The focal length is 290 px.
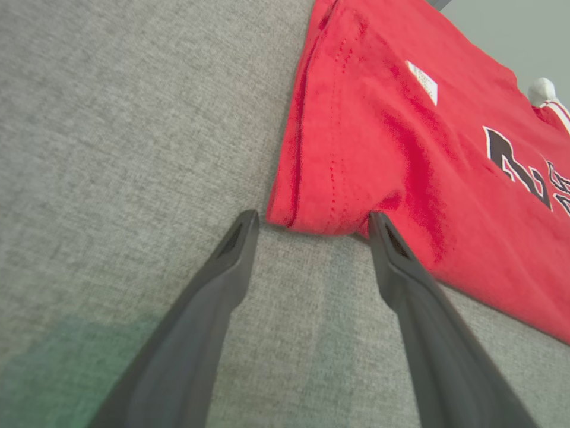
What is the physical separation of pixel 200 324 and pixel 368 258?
0.073m

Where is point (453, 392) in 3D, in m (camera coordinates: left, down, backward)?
(-0.032, 0.034, -0.054)

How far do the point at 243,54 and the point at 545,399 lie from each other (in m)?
0.233

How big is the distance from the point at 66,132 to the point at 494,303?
0.191m

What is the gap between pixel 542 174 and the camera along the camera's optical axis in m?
0.214

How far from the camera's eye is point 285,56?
0.128 meters

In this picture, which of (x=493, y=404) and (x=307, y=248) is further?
(x=307, y=248)

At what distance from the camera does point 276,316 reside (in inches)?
3.80

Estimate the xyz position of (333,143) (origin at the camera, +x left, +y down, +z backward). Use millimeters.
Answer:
(-19, -28, -113)

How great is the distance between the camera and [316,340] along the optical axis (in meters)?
0.100

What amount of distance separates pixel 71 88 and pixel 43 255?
5.0 cm

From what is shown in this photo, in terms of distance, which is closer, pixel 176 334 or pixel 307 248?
pixel 176 334

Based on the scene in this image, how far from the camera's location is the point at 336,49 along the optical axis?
0.127m

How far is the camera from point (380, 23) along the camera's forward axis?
16.6 cm

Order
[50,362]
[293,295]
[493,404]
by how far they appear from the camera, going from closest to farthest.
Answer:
[493,404]
[50,362]
[293,295]

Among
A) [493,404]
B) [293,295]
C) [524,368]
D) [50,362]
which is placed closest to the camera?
[493,404]

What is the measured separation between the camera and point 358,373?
104 mm

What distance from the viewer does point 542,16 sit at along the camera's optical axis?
0.456 m

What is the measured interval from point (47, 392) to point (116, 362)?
0.015 metres

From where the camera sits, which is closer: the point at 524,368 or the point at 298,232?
the point at 298,232

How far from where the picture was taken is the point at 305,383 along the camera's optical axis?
96mm

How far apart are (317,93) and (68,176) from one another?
9.1 centimetres

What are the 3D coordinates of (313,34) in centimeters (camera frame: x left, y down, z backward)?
(-1.4, -8.6, -13.5)
